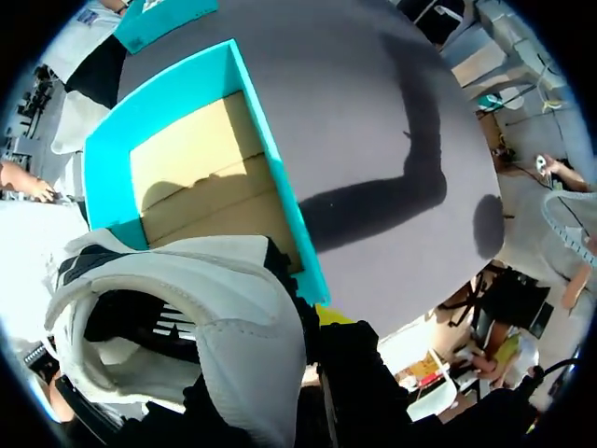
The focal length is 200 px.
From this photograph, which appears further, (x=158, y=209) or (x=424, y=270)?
(x=424, y=270)

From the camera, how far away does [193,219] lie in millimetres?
312

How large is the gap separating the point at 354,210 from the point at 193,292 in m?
0.313

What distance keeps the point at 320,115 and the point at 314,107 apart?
0.019m

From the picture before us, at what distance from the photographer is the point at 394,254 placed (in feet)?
1.153

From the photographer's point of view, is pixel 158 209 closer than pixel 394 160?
Yes

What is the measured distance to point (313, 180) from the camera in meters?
0.329

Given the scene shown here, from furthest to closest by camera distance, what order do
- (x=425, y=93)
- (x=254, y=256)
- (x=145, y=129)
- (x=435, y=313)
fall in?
(x=435, y=313), (x=425, y=93), (x=145, y=129), (x=254, y=256)

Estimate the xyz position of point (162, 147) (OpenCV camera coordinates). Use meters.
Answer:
(-0.261, -0.159, 0.295)

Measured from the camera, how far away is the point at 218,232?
12.50 inches

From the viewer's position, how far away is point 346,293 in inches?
13.85

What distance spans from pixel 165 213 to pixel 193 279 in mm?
316

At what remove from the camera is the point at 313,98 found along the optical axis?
314mm

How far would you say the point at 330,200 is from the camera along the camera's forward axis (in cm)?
33.3

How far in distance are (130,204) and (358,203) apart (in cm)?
43.6

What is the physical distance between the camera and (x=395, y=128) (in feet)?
1.079

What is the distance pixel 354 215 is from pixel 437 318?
1.605 m

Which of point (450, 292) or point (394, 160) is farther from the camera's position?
point (450, 292)

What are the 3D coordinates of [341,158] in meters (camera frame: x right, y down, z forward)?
(0.080, -0.125, 0.328)

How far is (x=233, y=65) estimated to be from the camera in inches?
8.64

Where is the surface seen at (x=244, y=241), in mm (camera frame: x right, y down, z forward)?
(-31, 7, 114)

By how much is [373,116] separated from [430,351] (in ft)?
3.845

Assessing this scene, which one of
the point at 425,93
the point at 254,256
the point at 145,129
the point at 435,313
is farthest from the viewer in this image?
the point at 435,313
